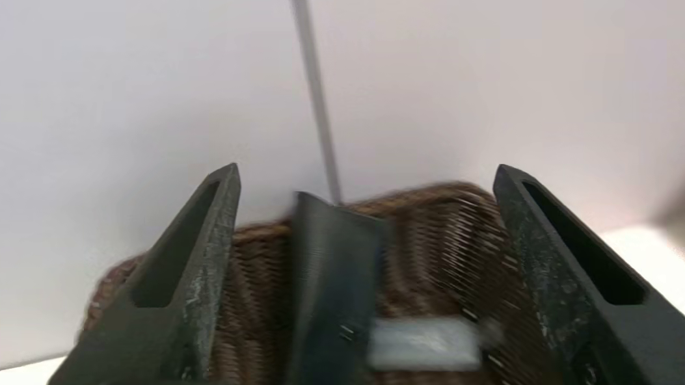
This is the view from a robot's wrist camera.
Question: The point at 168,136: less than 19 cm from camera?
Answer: No.

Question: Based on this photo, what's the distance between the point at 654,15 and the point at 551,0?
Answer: 8.0 cm.

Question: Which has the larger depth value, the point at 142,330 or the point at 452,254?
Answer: The point at 452,254.

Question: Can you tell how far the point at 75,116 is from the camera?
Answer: 24.8 cm.

